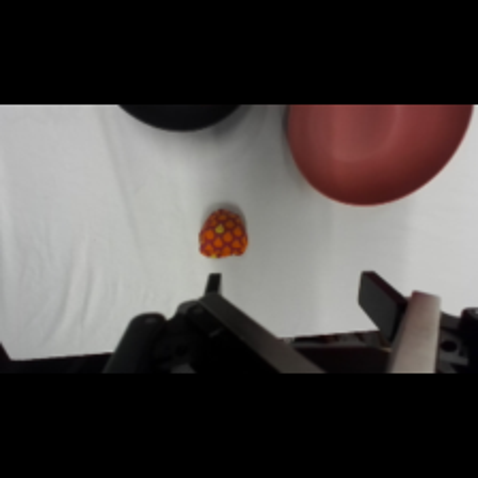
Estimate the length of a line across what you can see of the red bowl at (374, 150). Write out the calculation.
True size ≈ 16.4 cm
Opposite edges: (293, 154), (453, 154)
Size in the image = 453 - 293 = 160 px
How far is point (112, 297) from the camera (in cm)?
41.4
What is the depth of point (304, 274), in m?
0.385
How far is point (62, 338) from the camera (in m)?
0.448
